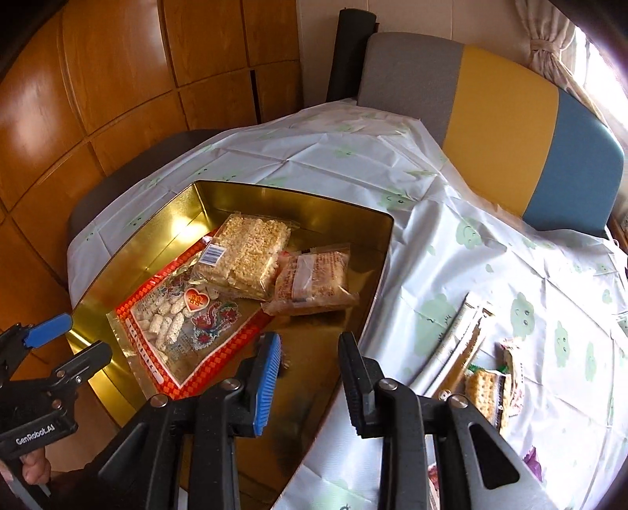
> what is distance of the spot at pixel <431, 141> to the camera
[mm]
around 605 millimeters
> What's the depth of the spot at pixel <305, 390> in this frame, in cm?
around 17.5 centimeters
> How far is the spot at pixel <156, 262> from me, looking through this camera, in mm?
around 275 millimeters
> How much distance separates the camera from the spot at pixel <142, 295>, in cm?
around 22.4 centimeters
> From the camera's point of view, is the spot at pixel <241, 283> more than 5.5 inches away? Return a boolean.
true
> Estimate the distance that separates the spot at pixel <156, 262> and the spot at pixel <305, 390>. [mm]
around 247 millimeters
